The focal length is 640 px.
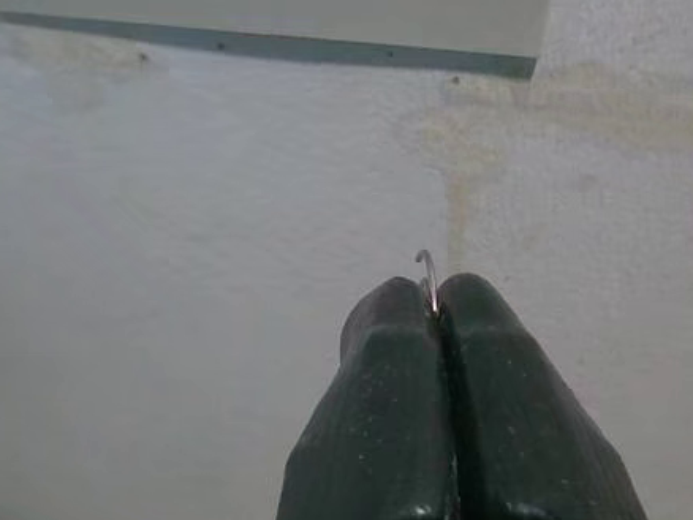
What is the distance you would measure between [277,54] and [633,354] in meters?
0.248

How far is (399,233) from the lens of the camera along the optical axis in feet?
1.157

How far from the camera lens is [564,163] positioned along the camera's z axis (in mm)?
303

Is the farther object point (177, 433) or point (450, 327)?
point (177, 433)

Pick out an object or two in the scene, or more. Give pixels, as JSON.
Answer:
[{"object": "thin curved metal ring", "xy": [423, 263]}]

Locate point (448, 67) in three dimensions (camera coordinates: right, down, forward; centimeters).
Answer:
(4.7, -8.9, 29.4)

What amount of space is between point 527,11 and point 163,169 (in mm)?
219

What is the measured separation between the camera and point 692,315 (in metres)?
0.325

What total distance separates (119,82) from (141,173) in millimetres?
54

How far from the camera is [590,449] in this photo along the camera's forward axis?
63 millimetres

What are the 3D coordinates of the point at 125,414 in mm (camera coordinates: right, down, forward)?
(-179, 126, 528)

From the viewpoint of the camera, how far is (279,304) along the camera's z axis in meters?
0.409

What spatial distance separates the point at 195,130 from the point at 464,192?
5.91 inches

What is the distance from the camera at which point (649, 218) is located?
0.999 ft

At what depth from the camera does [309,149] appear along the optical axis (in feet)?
1.117

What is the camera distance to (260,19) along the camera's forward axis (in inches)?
12.13

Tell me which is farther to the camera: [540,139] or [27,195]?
[27,195]

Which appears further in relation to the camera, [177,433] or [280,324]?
[177,433]
